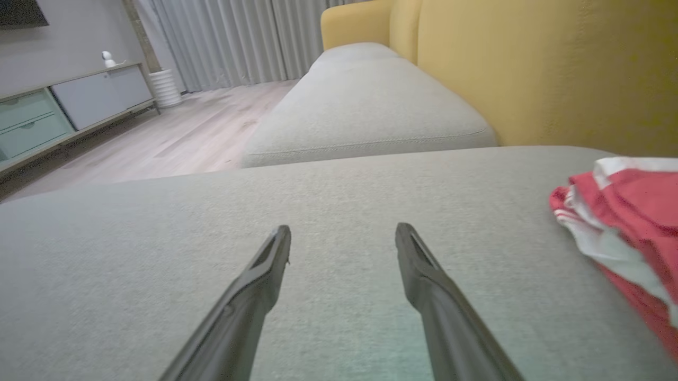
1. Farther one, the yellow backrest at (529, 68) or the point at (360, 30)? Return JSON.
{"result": "point at (360, 30)"}
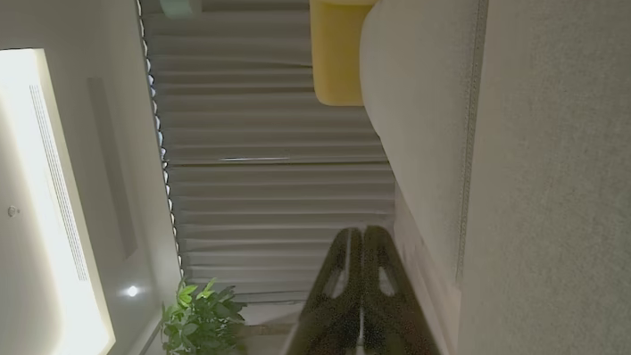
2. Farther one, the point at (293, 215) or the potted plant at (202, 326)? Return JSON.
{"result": "point at (293, 215)"}
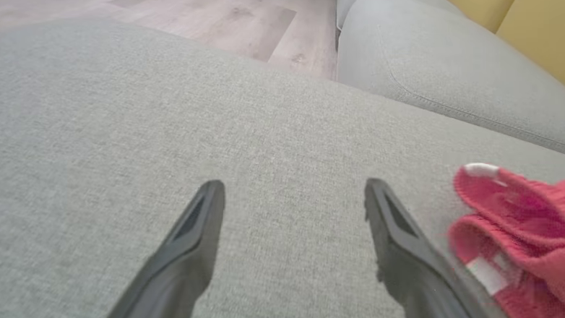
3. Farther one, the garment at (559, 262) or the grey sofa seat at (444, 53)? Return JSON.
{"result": "grey sofa seat"}
